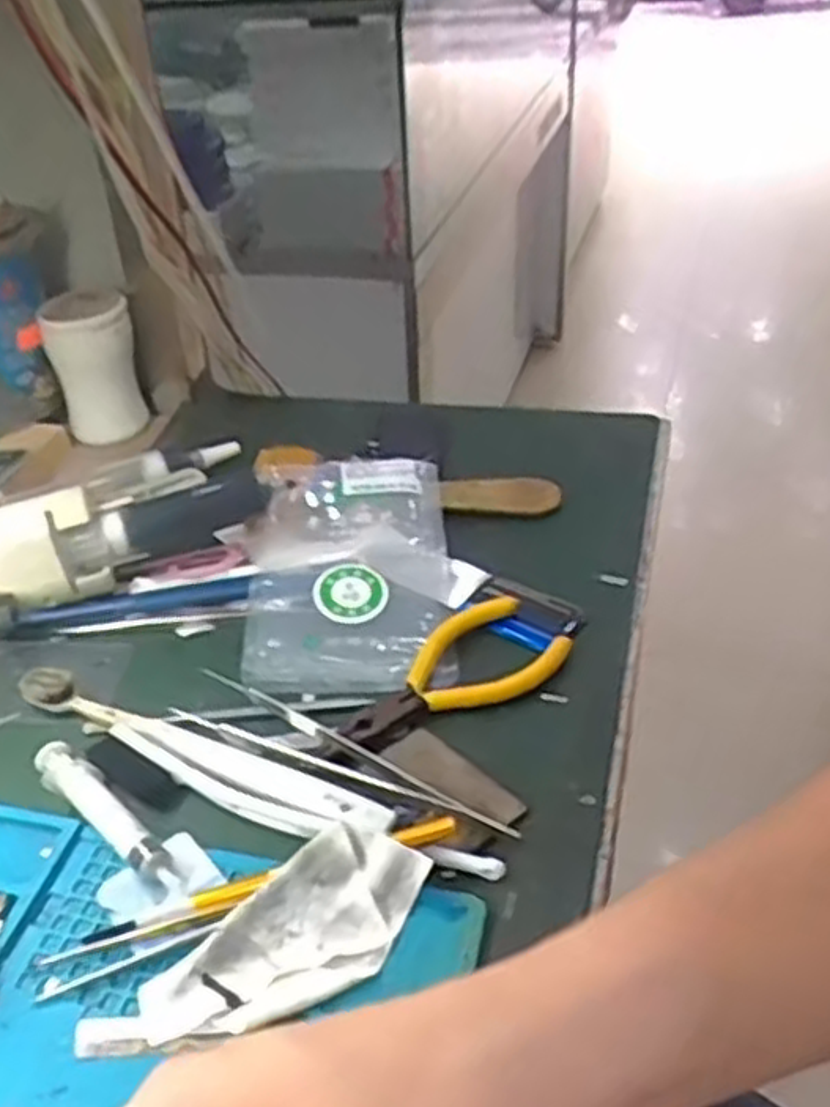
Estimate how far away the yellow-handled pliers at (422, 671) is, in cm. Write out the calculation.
Edge pixels: (325, 736), (577, 623)
True size across the line of sight ≈ 11.7 cm
Size in pixels = √((577 - 325)² + (736 - 623)²) = 276 px
Focal length ≈ 1020 px
Distance from the camera = focal length · true size / size in pixels = 1020 · 11.7 / 276 = 43.2 cm
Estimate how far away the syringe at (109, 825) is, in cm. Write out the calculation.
Edge pixels: (39, 749), (186, 890)
True size across the line of sight ≈ 7.8 cm
Size in pixels = √((186 - 39)² + (890 - 749)²) = 204 px
Distance from the camera = focal length · true size / size in pixels = 1020 · 7.8 / 204 = 39.0 cm
